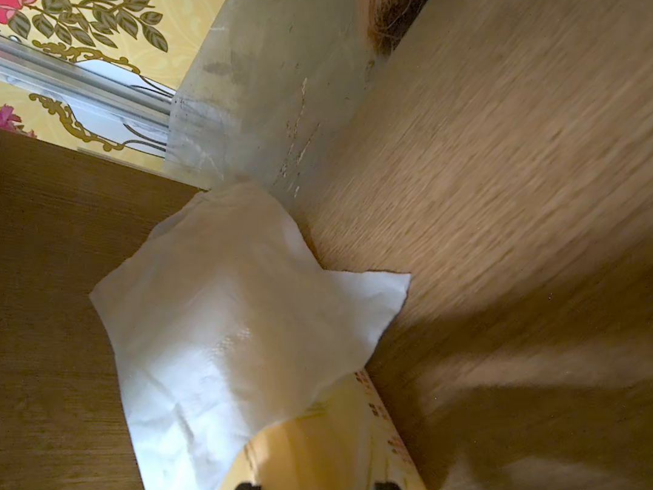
Question: distance between the spot at pixel 358,418 and the spot at pixel 597,283? [cm] Tell me briefly.
Answer: Straight line: 6.6cm.

Question: Of the two, the spot at pixel 242,20 and the spot at pixel 547,345, which one is farther back? Answer in a sentence.
Answer: That would be the spot at pixel 242,20.

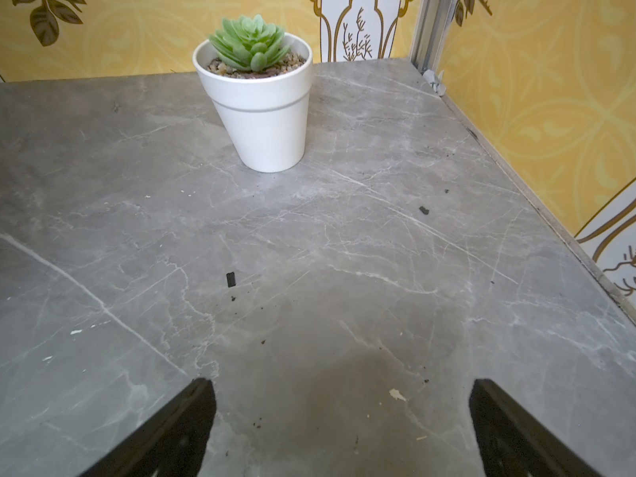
Question: distance between the spot at pixel 62,57 and the spot at pixel 63,20? [cm] Tell me briefly.
Answer: Straight line: 4.1cm.

Question: Of the two, the spot at pixel 257,150 and the spot at pixel 62,57, which one is farther back? Answer in a sentence.
Answer: That would be the spot at pixel 62,57.

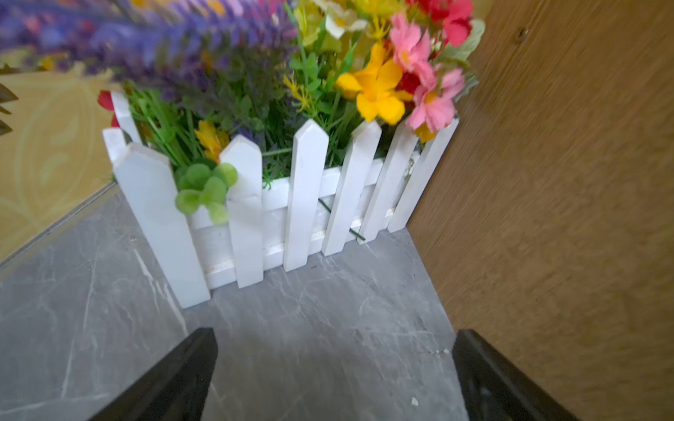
Question: distance between the spot at pixel 574,147 and the spot at pixel 348,292? [cm] Tell me briefly.
Answer: Straight line: 15.6cm.

Question: Of the two, the spot at pixel 262,66 and the spot at pixel 73,288, which one is farther back? Answer in a sentence.
Answer: That would be the spot at pixel 73,288.

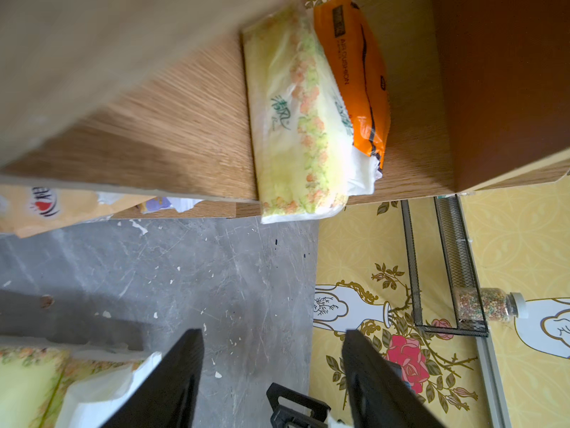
Question: distance between the spot at pixel 407,300 and the spot at pixel 508,300? [cm] Tell me briefly.
Answer: Straight line: 22.4cm.

Question: Of the two, the spot at pixel 407,300 and the spot at pixel 508,300, which one is farther back? Answer in a sentence.
Answer: That would be the spot at pixel 407,300.

